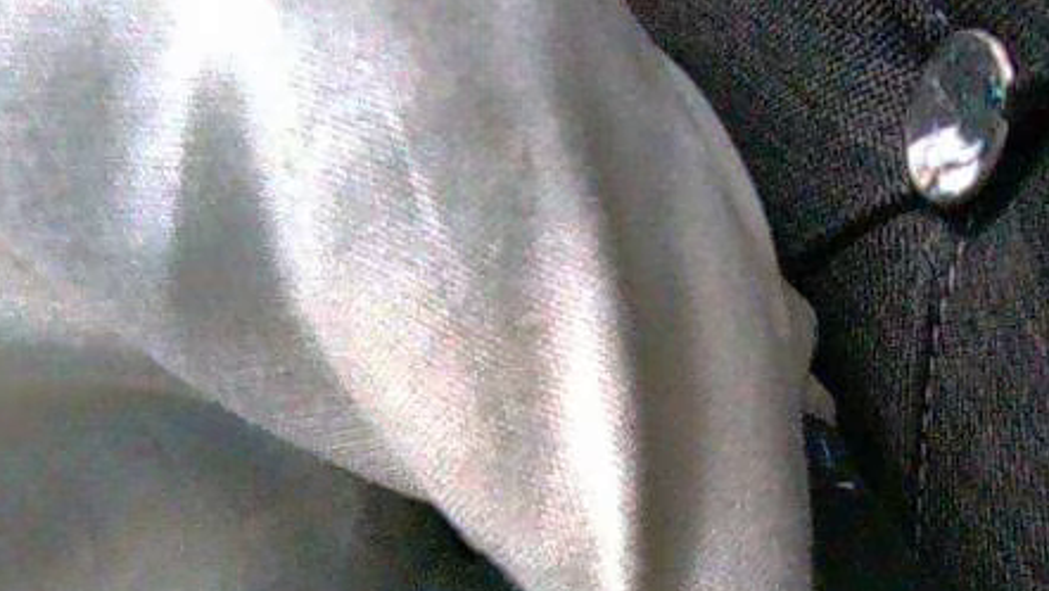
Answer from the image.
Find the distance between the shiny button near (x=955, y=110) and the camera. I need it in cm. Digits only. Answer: 7.5
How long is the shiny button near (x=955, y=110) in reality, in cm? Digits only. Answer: 1.4
